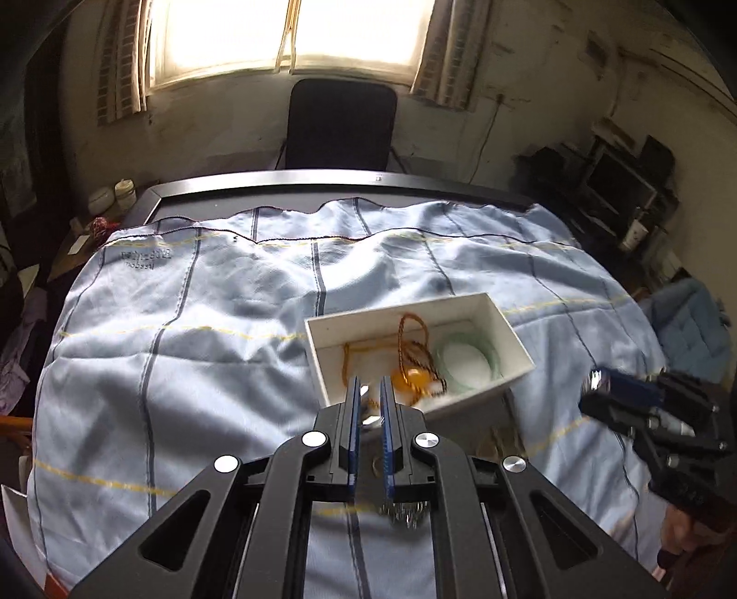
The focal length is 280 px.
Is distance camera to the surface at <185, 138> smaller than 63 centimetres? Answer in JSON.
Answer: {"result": false}
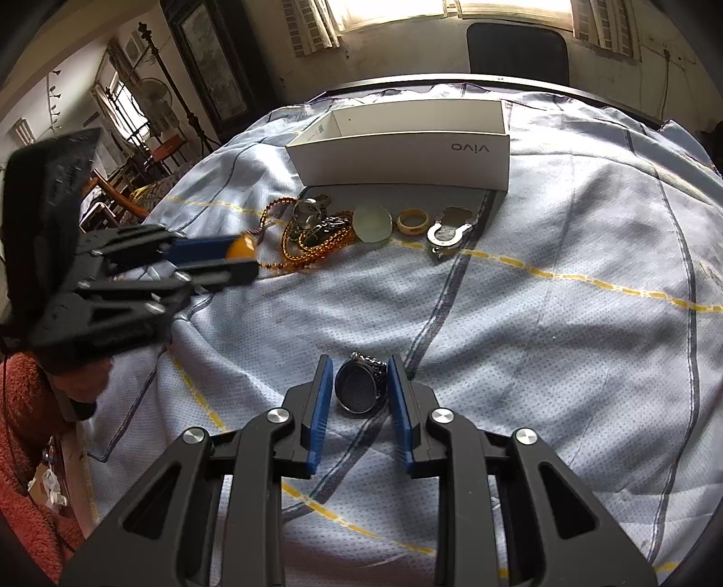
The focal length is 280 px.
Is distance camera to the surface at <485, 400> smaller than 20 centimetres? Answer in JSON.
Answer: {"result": true}
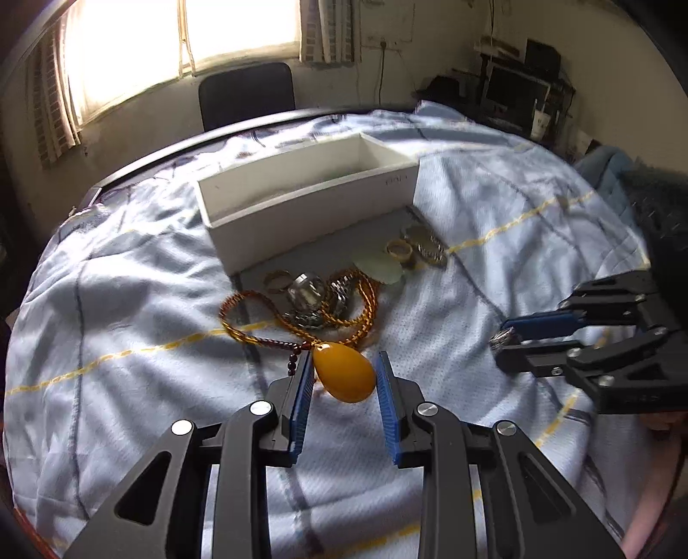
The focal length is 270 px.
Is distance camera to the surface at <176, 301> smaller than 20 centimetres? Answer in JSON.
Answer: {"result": true}
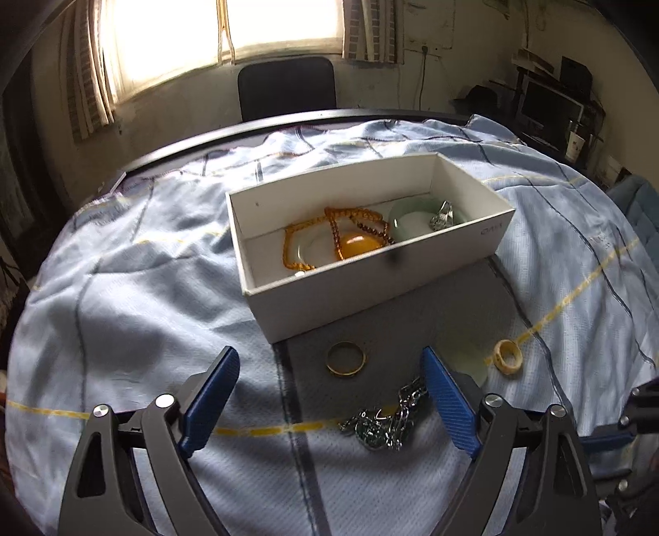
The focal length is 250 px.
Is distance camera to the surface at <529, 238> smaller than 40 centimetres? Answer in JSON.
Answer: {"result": true}
